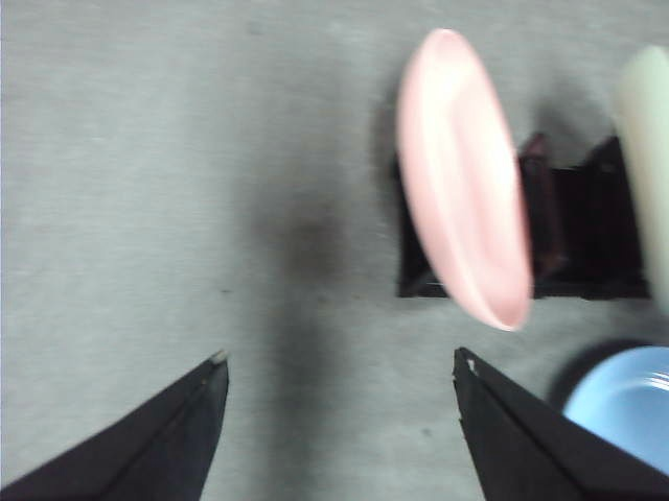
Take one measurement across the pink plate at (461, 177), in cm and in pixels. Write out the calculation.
True span ~ 17.8 cm
Opposite edges: (431, 32), (490, 325)
Apparent span = sqrt((490 - 431)**2 + (325 - 32)**2) = 299 px
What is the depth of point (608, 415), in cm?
37.0
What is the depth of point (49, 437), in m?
0.31
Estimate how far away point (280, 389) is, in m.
0.34
